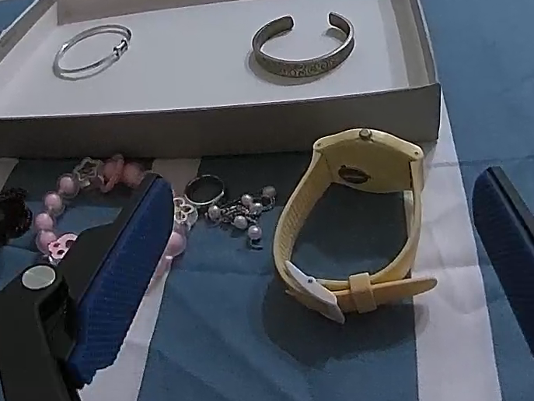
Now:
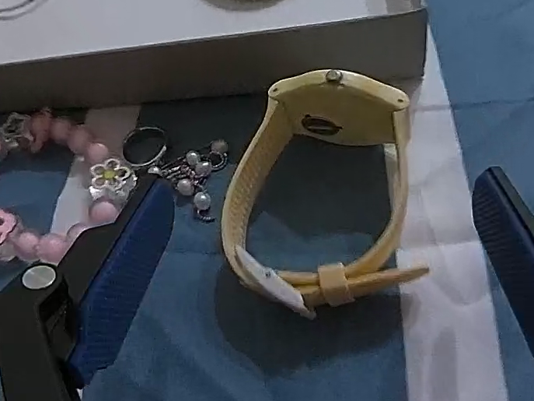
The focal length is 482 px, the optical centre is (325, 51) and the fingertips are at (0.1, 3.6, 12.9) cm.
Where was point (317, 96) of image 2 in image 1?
[351, 150]
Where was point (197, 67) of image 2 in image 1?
[250, 127]
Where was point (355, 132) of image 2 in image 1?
[381, 181]
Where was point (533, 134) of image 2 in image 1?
[528, 184]
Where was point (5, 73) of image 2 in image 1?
[73, 124]
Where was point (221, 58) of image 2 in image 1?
[270, 120]
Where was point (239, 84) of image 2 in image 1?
[286, 143]
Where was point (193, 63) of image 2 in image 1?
[246, 124]
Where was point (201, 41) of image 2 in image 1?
[252, 106]
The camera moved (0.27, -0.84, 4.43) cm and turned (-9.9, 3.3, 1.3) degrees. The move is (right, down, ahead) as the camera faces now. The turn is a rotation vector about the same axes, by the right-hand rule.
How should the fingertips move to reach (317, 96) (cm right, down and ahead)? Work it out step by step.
Match in image 1: (351, 150)
Lens distortion: small
With the camera's turn undone = (351, 150) rotated by (9.9, -3.3, -1.3) degrees = (324, 65)
Shift in y = 65 - 96 = -31 px
Pixels from centre = 65 - 51 = 14 px
Depth = (focal length * move down - pixels from centre * move ahead) / shift = (482 * (-0.84) - 14 * 4.43) / (-31) = (-404.88 - 62.02) / (-31) = -466.9 / (-31) = 15.1 cm
Right of the camera = (x - centre x) * depth / focal length = (317 - 325) * 15.1 / 482 = -0.3 cm
Down from the camera = (y - centre y) * depth / focal length = (96 - 51) * 15.1 / 482 = 1.4 cm
From the fingertips = (right, down, depth) - fingertips = (-0.3, 1.4, 15.1) - (0.1, 3.6, 12.9) = (-0.4, -2.2, 2.2) cm
Would the fingertips close on that exact spot? no
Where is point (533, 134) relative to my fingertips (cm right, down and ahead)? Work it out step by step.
Match in image 1: (528, 184)
Lens distortion: too large to triangulate
Estimated depth: about 16.7 cm
Right of the camera: about 7.8 cm
Down from the camera: about 3.1 cm
From the fingertips = (right, down, depth) - fingertips = (7.8, 3.1, 16.7) - (0.1, 3.6, 12.9) = (7.7, -0.5, 3.8) cm
Would the fingertips close on that exact spot? no
